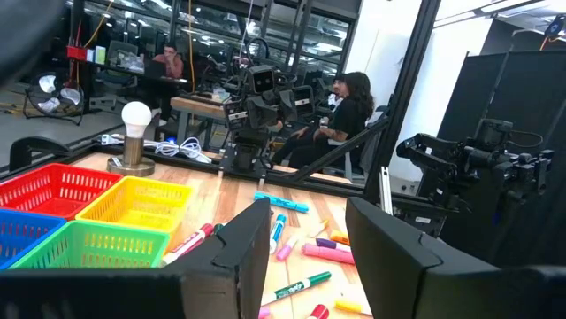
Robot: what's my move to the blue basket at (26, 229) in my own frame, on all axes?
Left: 11.8 inches, down: 4.9 inches, forward: 6.9 inches.
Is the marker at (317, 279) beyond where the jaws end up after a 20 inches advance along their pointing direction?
No.
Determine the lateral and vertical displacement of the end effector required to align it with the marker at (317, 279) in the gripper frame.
Right: 1.4 inches, down: 9.4 inches.
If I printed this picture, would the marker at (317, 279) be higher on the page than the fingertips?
No.
